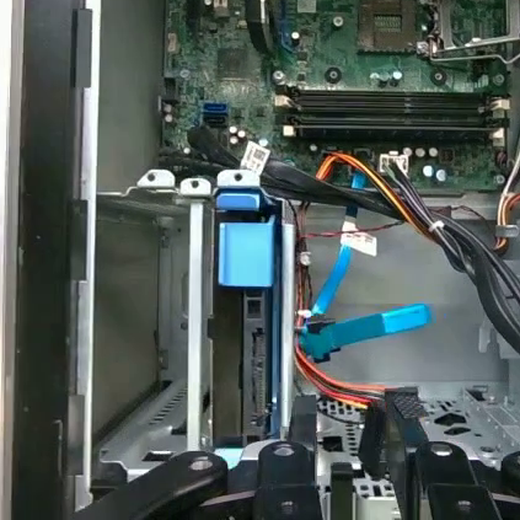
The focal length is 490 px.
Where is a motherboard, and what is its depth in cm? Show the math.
Pixel: (363, 43)
Edges: (166, 43), (508, 63)
Size in the image = sqrt((508 - 166)**2 + (63 - 43)**2) = 343 px
True size ~ 24.2 cm
Distance = focal length * true size / size in the image = 490 * 24.2 / 343 = 34.6 cm
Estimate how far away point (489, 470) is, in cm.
11.4
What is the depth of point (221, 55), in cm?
34.2
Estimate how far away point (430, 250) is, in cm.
36.1
